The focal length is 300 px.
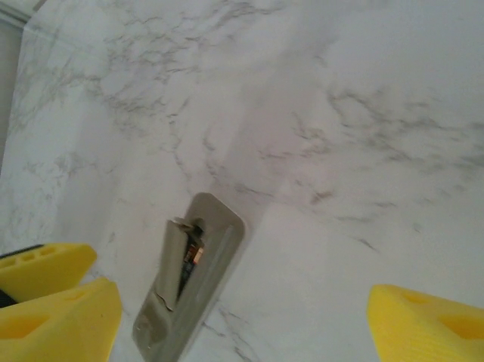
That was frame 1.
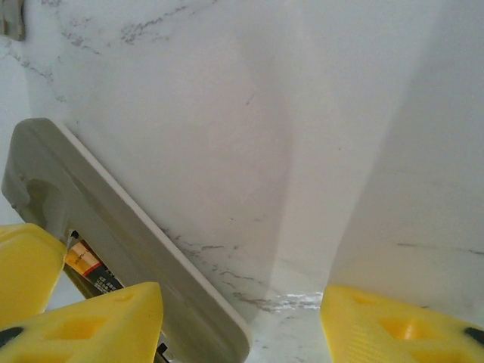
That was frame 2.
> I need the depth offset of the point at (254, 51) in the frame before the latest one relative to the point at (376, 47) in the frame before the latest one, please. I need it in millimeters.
About 54 millimeters further away.
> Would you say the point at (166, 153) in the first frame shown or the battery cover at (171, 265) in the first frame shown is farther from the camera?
The point at (166, 153) in the first frame shown is the farther one.
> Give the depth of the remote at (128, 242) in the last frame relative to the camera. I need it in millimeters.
99 millimeters, roughly.
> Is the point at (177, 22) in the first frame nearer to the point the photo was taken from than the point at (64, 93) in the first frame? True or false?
True
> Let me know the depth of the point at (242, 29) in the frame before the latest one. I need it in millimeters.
Looks like 223 millimeters.
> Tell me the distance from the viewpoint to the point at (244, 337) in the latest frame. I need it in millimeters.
It's 96 millimeters away.
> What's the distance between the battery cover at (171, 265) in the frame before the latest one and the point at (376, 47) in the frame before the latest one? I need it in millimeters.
Around 178 millimeters, point to point.
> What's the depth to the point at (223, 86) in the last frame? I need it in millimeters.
94 millimeters.
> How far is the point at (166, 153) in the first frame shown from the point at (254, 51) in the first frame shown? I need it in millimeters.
approx 113 millimeters
